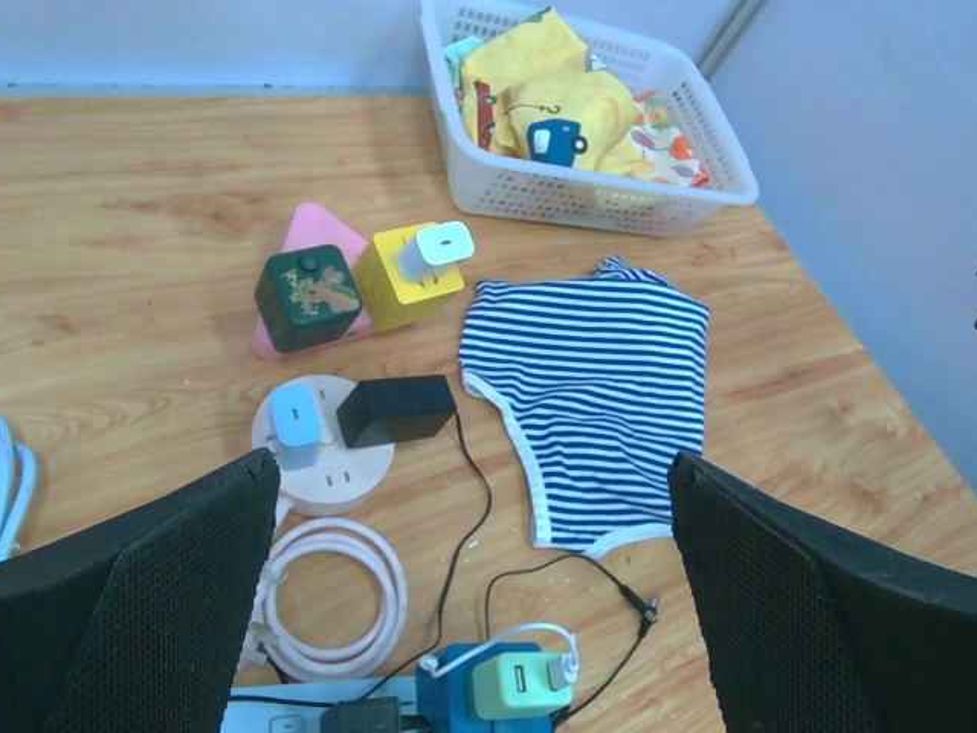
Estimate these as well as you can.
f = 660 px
The lateral shift required before the jaws line up with the black block at pixel column 394, row 411 is 5.4 centimetres left.
Laterally, the round white power strip at pixel column 327, row 487 lies away from the gripper tips by 10.0 centimetres left.
The forward offset of the black block at pixel column 394, row 411 from the gripper's fingertips along the approach axis is 18.1 centimetres.
